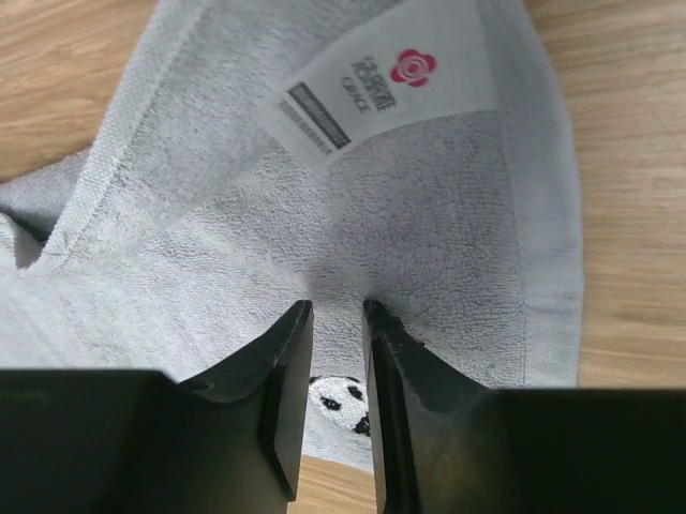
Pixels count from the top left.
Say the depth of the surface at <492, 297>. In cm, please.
Approx. 12.5 centimetres.
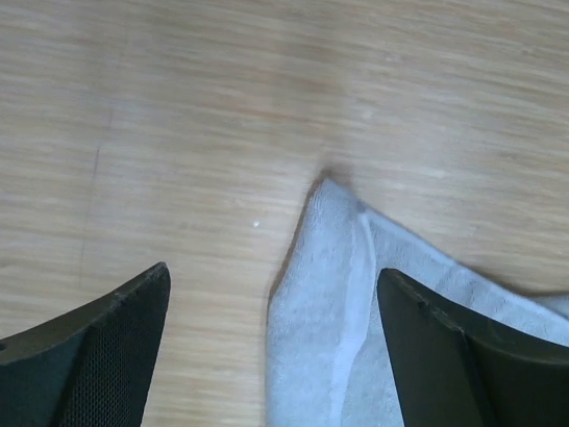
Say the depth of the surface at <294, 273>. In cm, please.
Approx. 28.1 centimetres.
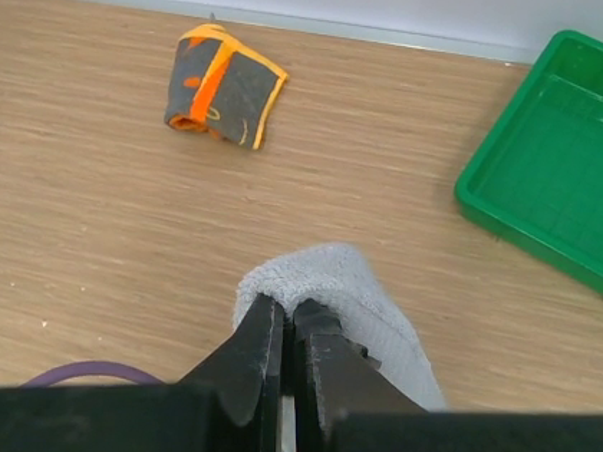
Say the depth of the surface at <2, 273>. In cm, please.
Approx. 62.0 centimetres.
